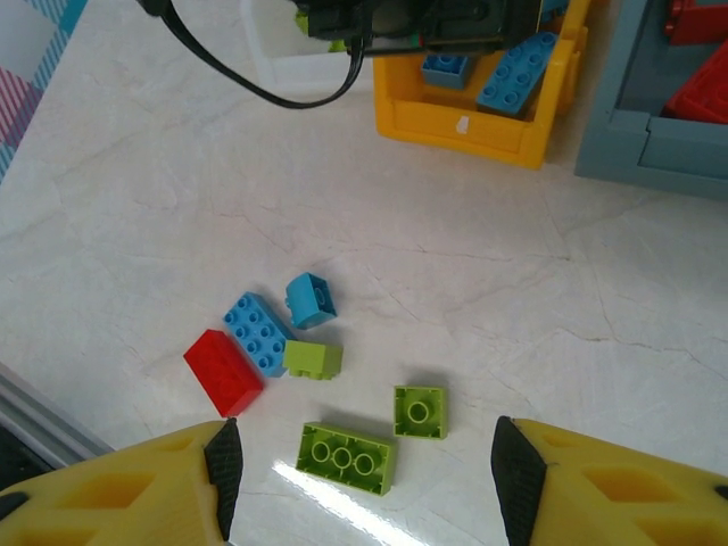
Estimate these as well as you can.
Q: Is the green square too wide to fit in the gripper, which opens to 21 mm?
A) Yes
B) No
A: A) Yes
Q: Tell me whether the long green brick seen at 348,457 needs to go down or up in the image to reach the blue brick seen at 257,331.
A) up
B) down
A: A) up
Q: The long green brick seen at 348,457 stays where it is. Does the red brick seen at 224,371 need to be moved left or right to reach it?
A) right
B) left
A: A) right
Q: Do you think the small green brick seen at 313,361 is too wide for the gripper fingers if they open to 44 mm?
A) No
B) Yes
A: A) No
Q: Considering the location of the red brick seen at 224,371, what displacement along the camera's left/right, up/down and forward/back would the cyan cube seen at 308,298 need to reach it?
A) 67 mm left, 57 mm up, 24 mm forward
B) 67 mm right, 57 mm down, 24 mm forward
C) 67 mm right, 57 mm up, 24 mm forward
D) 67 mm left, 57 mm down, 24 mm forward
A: D) 67 mm left, 57 mm down, 24 mm forward
